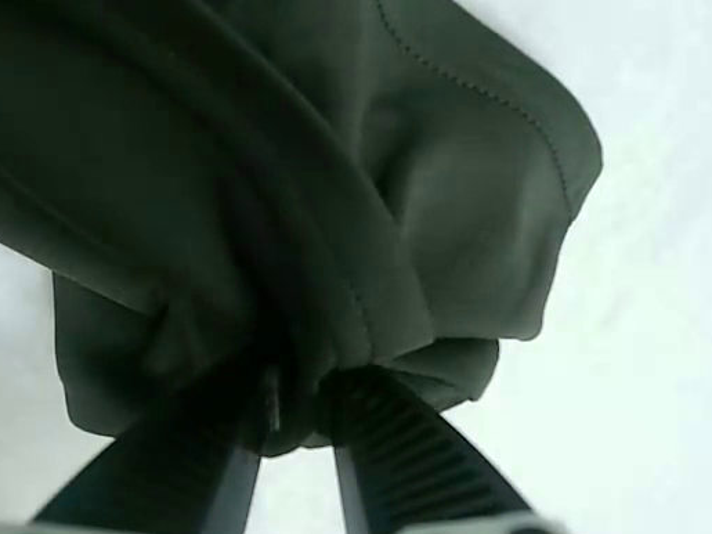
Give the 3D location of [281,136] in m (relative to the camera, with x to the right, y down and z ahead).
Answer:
(-0.016, -0.028, 0.135)

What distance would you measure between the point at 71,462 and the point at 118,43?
119 millimetres

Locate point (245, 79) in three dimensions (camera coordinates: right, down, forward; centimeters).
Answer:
(-2.3, -4.0, 13.2)

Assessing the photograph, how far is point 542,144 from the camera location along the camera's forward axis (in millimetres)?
153

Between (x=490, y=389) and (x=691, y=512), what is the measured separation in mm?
85

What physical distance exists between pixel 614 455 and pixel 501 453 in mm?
36

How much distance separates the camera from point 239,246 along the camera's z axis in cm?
14.2

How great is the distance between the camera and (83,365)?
0.155 metres

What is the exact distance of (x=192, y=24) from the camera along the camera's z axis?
0.127m

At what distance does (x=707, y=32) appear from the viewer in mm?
161

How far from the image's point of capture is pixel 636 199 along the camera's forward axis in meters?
0.173

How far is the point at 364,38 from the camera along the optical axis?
0.138 meters

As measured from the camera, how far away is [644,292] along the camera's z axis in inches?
7.16

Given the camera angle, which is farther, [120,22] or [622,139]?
[622,139]

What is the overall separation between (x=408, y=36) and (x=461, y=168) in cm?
3.2

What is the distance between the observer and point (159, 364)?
0.152 meters

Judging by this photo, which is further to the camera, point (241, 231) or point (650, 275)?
point (650, 275)

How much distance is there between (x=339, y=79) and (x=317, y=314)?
0.171 feet

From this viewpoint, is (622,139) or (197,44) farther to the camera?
(622,139)

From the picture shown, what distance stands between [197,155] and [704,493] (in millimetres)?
188

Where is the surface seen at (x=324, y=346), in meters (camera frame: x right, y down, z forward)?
(-0.007, 0.017, 0.137)
